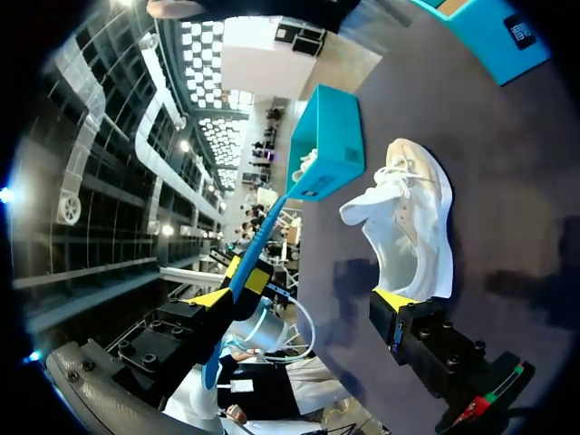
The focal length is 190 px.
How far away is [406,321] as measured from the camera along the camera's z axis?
64mm

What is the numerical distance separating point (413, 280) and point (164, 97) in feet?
21.933

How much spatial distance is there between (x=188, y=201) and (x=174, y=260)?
239.2cm

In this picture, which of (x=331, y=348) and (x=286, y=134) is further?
(x=286, y=134)

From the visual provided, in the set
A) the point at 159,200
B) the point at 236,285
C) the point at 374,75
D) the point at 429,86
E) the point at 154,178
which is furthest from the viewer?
the point at 159,200

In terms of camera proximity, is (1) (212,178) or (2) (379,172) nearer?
(2) (379,172)

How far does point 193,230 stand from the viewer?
666.0 centimetres

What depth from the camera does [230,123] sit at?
627.2 centimetres

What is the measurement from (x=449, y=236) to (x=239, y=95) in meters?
7.117

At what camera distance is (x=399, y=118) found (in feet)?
1.139

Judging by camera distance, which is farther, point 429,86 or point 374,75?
point 374,75

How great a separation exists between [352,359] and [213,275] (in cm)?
619.5

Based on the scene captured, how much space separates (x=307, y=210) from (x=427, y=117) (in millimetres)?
721

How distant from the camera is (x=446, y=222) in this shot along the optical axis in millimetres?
240

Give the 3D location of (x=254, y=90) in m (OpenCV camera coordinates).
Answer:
(-1.541, -4.211, 4.859)

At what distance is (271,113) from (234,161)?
2427 millimetres

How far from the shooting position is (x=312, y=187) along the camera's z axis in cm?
63.6

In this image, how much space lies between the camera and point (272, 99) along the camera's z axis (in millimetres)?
5803

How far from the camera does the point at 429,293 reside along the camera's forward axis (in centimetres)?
20.2

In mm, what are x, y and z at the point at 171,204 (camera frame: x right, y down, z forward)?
(-4630, -652, 5586)

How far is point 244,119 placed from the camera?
628.9cm

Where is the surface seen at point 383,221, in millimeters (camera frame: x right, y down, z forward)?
(118, -2, 260)

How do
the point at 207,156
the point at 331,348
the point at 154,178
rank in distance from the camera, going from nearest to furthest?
the point at 331,348 < the point at 154,178 < the point at 207,156
